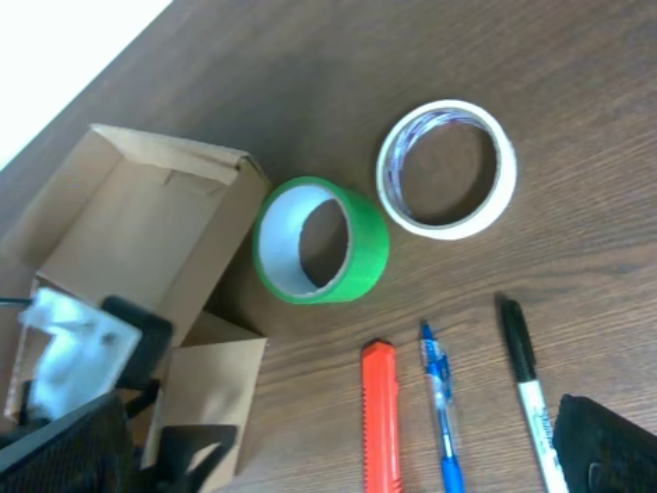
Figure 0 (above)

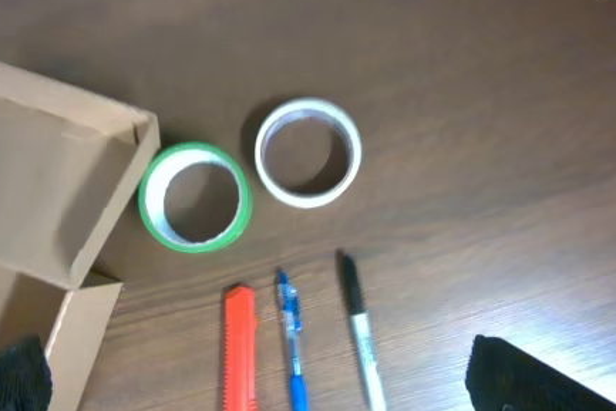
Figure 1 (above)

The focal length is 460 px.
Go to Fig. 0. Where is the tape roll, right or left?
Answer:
right
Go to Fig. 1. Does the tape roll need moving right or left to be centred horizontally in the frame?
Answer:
right
